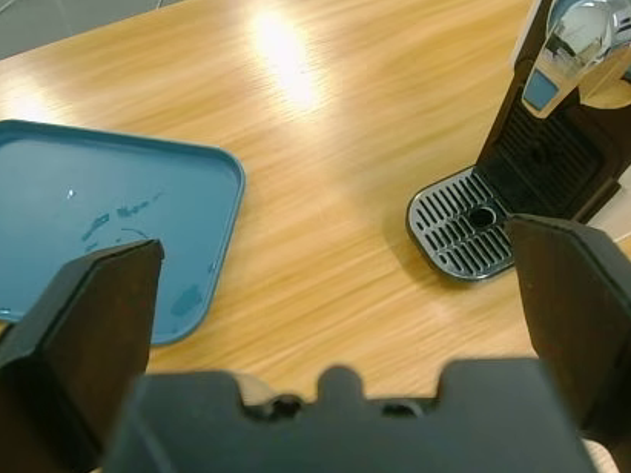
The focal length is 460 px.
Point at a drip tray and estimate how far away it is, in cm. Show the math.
Position in the image: (456, 218)
Edge pixels: (438, 181), (486, 278)
Size in the image = sqrt((486 - 438)^2 + (278 - 181)^2) = 108 px
Real size: about 8.2 cm
Depth = focal length * real size / size in the image = 460 * 8.2 / 108 = 34.9 cm
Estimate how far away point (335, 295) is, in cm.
33.5
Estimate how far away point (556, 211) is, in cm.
29.4
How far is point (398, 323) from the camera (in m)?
0.326
